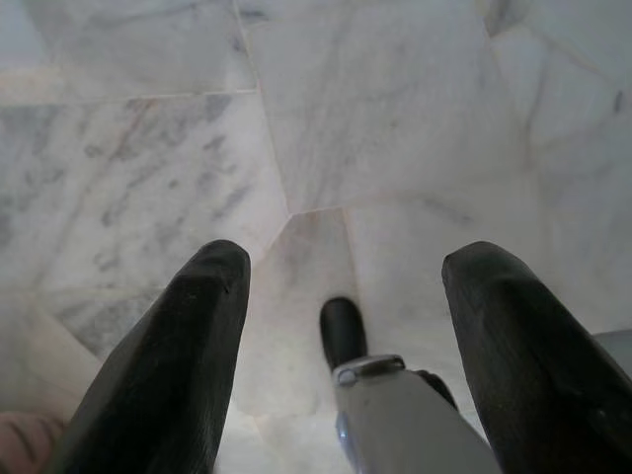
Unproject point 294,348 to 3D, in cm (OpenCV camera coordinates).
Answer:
(-3.9, 18.5, 65.3)

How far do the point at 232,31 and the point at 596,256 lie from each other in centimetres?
70.6

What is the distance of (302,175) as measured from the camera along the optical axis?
66.2 cm

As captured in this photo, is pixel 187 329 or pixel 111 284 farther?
pixel 111 284

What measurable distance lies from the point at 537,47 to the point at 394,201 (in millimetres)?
348

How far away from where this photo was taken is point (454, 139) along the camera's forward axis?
0.657 meters

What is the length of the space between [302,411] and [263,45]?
60.7 centimetres

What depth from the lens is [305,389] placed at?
650 mm

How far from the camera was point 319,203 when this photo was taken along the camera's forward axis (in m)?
0.659

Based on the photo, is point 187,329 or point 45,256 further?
point 45,256

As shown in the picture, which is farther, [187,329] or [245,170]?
[245,170]

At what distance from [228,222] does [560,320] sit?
2.070 ft

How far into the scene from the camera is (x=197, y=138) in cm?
67.2

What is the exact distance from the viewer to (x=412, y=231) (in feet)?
2.138

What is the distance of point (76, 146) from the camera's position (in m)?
0.683

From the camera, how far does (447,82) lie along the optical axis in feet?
2.167

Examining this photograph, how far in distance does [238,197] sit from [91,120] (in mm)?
288

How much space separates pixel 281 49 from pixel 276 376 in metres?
0.541

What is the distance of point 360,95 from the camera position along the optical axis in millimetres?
663

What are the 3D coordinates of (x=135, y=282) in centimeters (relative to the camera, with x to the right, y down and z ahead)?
(-30.8, 8.2, 67.5)

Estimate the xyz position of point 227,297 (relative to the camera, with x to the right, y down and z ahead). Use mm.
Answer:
(-17, 12, 76)
